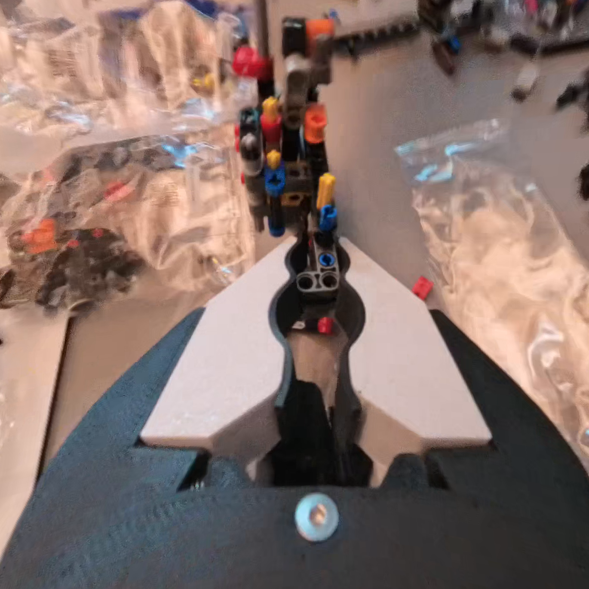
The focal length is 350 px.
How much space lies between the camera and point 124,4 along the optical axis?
0.245 metres

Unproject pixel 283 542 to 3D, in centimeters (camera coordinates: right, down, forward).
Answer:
(-0.1, 3.3, 4.9)

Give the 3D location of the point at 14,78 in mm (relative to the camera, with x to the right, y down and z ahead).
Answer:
(-189, -149, 244)

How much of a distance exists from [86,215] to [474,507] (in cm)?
24.0

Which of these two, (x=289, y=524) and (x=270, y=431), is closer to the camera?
(x=289, y=524)

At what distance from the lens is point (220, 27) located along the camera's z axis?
0.224 meters

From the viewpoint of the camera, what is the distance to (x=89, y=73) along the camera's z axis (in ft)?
0.789

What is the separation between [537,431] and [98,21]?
0.331m

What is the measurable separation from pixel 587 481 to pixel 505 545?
0.073 feet

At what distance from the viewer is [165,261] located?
0.214m

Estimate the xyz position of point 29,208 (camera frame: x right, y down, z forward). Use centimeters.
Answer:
(-17.6, -6.0, 24.5)

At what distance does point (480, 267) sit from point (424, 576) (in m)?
0.150

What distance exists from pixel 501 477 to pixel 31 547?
0.072 m

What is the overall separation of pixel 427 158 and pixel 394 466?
0.175 meters

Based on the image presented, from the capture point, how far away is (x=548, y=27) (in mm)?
176

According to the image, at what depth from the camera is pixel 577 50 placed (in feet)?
0.568

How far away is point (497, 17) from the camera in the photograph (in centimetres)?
18.6

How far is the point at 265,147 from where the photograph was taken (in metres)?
0.123

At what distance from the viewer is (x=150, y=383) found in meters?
0.077
